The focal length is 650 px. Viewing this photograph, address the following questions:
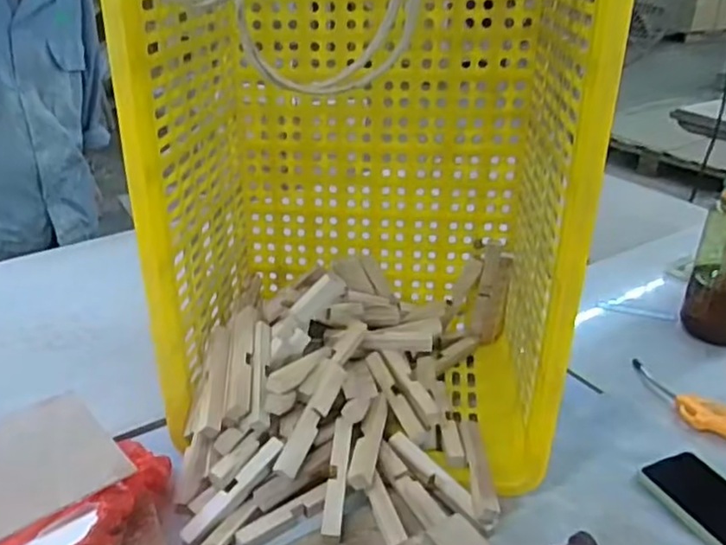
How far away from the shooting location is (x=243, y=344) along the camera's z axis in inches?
29.86

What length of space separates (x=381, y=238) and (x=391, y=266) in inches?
1.77

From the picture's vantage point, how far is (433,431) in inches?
29.79

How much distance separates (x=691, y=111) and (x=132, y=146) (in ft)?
6.20

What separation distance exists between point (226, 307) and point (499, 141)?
41.3 centimetres

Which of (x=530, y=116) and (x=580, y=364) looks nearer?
(x=530, y=116)

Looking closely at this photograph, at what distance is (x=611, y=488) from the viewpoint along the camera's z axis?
71.7cm

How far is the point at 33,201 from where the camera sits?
50.60 inches

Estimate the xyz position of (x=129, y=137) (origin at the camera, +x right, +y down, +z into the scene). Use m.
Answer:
(-0.215, -0.123, 0.581)

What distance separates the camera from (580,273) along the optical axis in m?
0.59

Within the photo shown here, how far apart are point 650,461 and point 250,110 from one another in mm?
640

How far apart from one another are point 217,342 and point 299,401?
0.12 metres

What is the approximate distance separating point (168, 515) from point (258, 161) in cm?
46.5

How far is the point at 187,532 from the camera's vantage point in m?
0.64

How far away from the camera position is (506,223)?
0.89 metres

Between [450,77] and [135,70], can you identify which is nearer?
[135,70]

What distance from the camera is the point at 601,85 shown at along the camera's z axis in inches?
20.72

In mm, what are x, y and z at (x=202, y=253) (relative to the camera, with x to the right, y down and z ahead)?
(-195, -22, 771)

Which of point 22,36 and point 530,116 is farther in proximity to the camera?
point 22,36

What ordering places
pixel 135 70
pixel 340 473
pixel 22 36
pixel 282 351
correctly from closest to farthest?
pixel 135 70
pixel 340 473
pixel 282 351
pixel 22 36

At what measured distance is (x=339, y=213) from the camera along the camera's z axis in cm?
90.8

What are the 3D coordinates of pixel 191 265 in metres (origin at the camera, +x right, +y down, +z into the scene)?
(-0.199, -0.008, 0.738)

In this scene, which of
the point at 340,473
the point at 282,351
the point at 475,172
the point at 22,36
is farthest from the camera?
the point at 22,36
